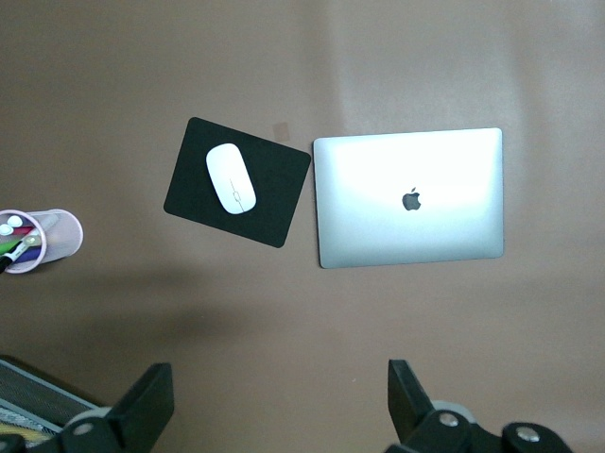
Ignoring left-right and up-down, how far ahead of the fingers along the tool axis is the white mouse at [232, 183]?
421 millimeters
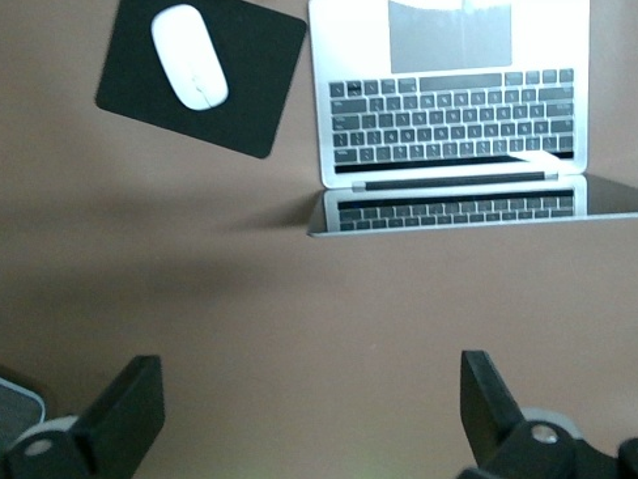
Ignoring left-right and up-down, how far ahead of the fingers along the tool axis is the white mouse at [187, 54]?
391 millimeters
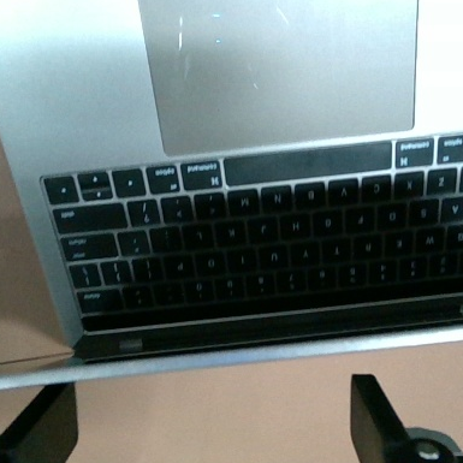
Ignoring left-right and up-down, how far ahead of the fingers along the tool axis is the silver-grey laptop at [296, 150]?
96 millimeters
